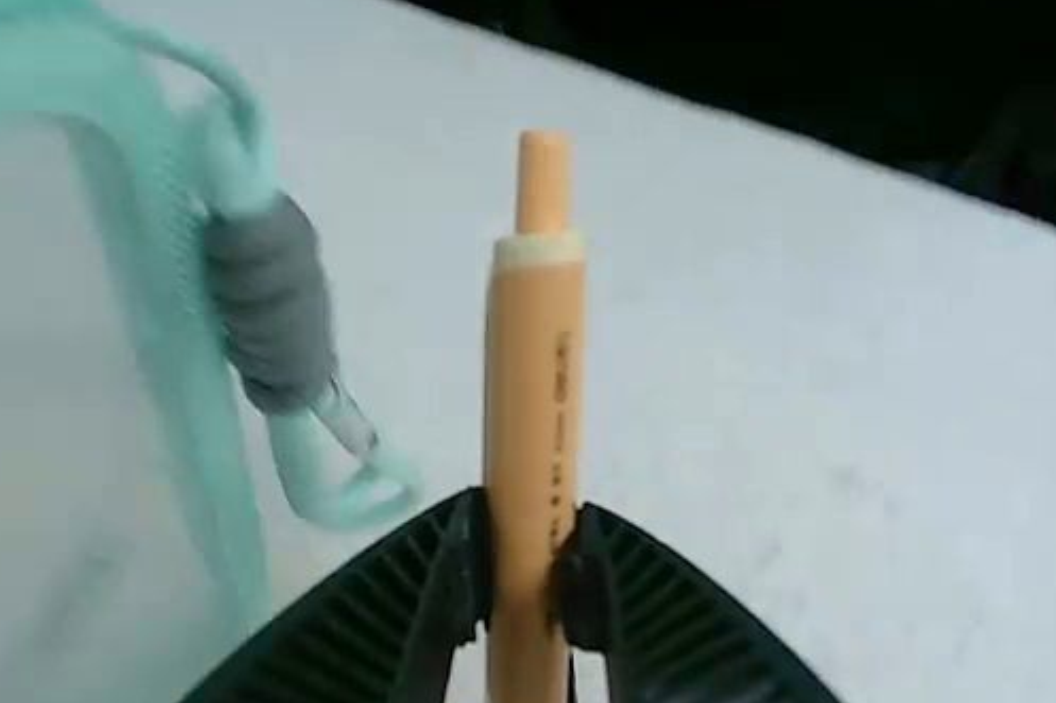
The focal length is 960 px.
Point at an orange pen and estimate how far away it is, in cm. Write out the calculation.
Pixel: (534, 425)
Endpoints: (490, 509), (574, 512)
Span in pixels = √((574 - 490)² + (512 - 509)²) = 84 px
True span ≈ 1.2 cm
Distance from the camera = focal length · true span / span in pixels = 960 · 1.2 / 84 = 13.7 cm
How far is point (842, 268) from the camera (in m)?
0.40
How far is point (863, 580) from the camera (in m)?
0.32
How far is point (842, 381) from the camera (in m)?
0.37
